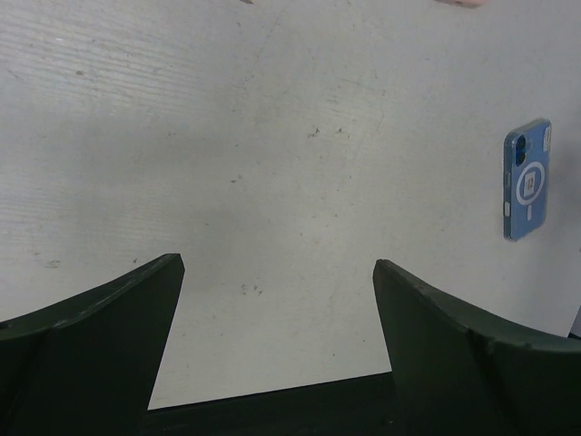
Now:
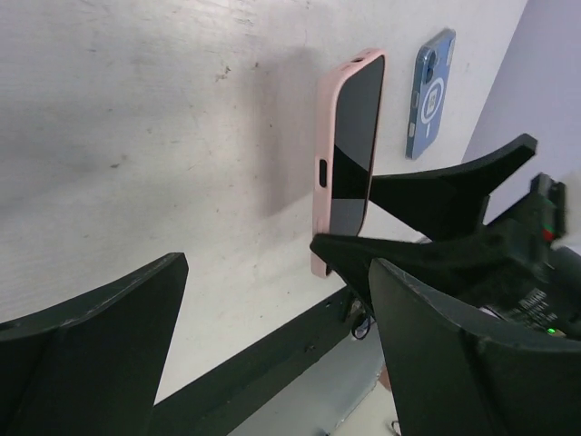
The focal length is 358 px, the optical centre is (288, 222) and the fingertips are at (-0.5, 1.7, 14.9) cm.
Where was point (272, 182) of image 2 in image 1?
[351, 223]
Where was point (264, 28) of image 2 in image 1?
[347, 106]
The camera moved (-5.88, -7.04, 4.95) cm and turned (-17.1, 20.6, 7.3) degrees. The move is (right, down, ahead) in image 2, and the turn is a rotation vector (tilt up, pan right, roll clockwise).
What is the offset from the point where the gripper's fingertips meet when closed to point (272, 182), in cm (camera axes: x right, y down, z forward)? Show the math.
Match in image 1: (351, 223)
Lens distortion: small
With the camera's turn undone = (351, 223) rotated by (17.1, -20.6, -7.3) degrees = (212, 112)
Shift in y = 112 − 182 = -70 px
Pixels from centre = 112 − 222 = -110 px
Depth = (focal length × move down − pixels from centre × move ahead) / shift = (358 × (-7.04) − (-110) × 4.95) / (-70) = (-2520.32 − (-544.5)) / (-70) = -1975.82 / (-70) = 28.2 cm
Right of the camera = (x − centre x) × depth / focal length = (272 − 288) × 28.2 / 358 = -1.3 cm
Down from the camera = (y − centre y) × depth / focal length = (182 − 222) × 28.2 / 358 = -3.2 cm
Offset = (right, down, depth) − fingertips = (-1.3, -3.2, 28.2) − (-0.5, 1.7, 14.9) = (-0.8, -4.9, 13.3) cm
Would closing now pinch that exact spot? no
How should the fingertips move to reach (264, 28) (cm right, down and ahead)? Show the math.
Match in image 1: (347, 106)
Lens distortion: small
With the camera's turn undone = (347, 106) rotated by (17.1, -20.6, -7.3) degrees = (189, -32)
Shift in x = 189 − 264 = -75 px
Pixels from centre = 189 − 288 = -99 px
Depth = (focal length × move right − pixels from centre × move ahead) / shift = (358 × (-5.88) − (-99) × 4.95) / (-75) = (-2105.04 − (-490.05)) / (-75) = -1614.99 / (-75) = 21.5 cm
Right of the camera = (x − centre x) × depth / focal length = (264 − 288) × 21.5 / 358 = -1.4 cm
Down from the camera = (y − centre y) × depth / focal length = (28 − 222) × 21.5 / 358 = -11.7 cm
Offset = (right, down, depth) − fingertips = (-1.4, -11.7, 21.5) − (-0.5, 1.7, 14.9) = (-0.9, -13.4, 6.6) cm
Would closing now pinch that exact spot? no
